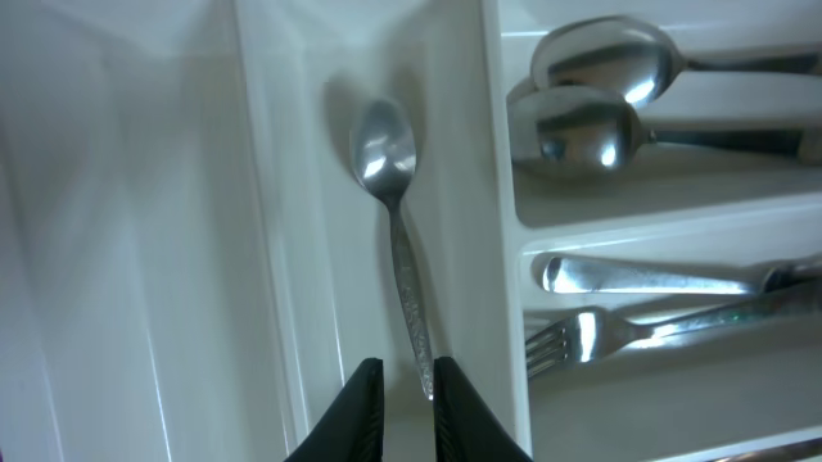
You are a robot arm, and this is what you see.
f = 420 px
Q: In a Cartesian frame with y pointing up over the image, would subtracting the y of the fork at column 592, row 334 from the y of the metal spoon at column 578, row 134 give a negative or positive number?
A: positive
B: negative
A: A
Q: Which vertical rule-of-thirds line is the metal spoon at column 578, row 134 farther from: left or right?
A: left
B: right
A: A
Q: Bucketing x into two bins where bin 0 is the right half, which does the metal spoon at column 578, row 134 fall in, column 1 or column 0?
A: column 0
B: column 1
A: A
